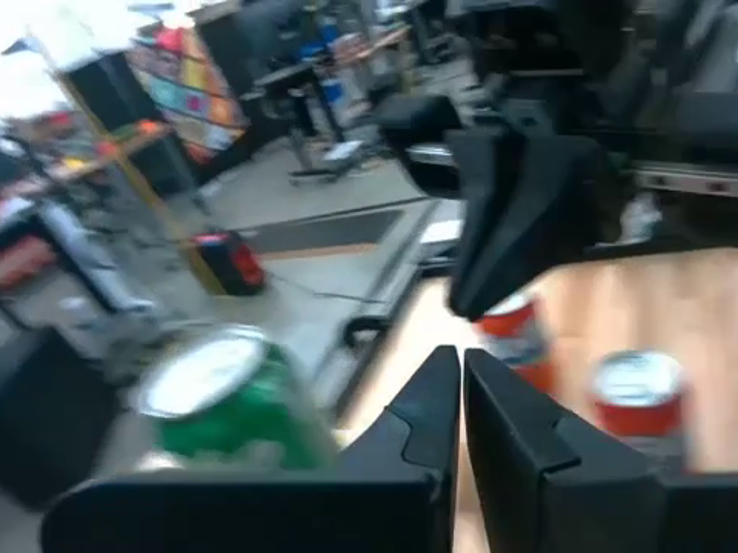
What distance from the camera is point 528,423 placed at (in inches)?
2.68

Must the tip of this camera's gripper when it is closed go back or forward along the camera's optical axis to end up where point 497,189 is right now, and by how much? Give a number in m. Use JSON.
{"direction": "forward", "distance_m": 0.099}

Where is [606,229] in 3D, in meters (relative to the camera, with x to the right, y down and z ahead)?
(0.102, -0.020, 0.204)

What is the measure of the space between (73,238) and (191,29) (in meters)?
3.127

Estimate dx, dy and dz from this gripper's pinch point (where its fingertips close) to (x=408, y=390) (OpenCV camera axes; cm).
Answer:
(-1.4, -0.1, -2.7)

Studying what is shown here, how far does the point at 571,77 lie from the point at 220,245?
2914mm

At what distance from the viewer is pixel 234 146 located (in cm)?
575.5

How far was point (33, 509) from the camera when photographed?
2.145m

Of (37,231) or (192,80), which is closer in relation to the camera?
(37,231)

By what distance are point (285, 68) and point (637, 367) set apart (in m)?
4.476

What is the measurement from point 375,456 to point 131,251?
4376 millimetres

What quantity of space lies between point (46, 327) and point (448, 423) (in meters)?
2.761

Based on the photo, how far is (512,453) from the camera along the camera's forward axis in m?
0.067

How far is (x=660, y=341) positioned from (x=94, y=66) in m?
5.238

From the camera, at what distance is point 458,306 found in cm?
19.4

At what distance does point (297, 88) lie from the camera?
4.472 m

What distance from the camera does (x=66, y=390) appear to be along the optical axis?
2.315 meters

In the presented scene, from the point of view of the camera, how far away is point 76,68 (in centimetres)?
450.0

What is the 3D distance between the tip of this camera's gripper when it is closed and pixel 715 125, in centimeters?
12.0

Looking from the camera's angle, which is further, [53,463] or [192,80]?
[192,80]

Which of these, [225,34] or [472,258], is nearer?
[472,258]

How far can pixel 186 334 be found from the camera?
3.039 meters

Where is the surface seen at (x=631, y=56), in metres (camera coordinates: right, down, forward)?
(0.111, -0.094, 0.201)

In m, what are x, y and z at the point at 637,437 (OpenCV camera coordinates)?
(0.176, 0.105, 0.309)

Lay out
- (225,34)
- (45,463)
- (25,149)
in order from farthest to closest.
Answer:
1. (225,34)
2. (25,149)
3. (45,463)

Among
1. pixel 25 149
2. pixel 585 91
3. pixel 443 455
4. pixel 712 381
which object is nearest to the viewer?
pixel 443 455

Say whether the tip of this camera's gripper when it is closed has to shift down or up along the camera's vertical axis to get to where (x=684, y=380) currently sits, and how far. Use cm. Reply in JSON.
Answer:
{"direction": "down", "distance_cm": 7.8}
